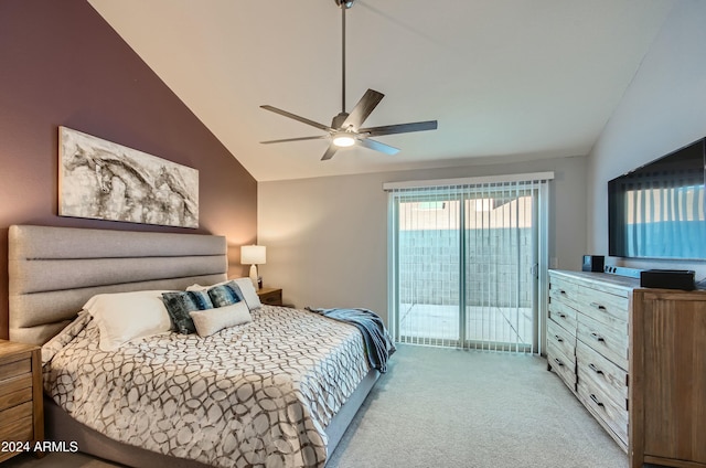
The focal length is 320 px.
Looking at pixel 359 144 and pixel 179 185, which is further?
pixel 179 185

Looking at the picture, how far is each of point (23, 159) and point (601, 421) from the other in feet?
15.0

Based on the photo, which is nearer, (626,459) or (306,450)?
(306,450)

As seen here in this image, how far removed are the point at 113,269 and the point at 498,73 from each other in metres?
3.75

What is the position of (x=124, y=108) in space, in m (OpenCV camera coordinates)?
(-2.13, -1.17, 2.98)

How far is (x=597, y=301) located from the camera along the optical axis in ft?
7.81

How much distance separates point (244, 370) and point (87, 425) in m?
1.08

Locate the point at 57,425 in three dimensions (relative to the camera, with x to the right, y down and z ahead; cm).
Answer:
(-192, 124, 208)

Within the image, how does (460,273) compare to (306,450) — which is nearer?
(306,450)

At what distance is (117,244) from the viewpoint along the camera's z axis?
9.10ft

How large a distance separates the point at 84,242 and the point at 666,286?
13.2 ft

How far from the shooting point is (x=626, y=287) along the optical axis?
2.01 meters

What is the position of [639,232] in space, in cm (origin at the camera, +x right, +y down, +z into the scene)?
(226, -1, 253)

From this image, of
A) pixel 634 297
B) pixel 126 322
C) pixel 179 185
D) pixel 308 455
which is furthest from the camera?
pixel 179 185

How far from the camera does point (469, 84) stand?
2.98m

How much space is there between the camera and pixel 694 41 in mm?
2113

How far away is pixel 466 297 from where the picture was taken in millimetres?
4090

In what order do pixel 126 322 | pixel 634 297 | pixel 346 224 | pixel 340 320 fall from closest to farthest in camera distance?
pixel 634 297
pixel 126 322
pixel 340 320
pixel 346 224

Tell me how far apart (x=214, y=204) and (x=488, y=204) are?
3.47 metres

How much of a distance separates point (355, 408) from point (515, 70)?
123 inches

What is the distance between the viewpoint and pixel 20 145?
2301 millimetres

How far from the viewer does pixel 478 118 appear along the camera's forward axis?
3.38m

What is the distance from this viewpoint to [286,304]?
491cm
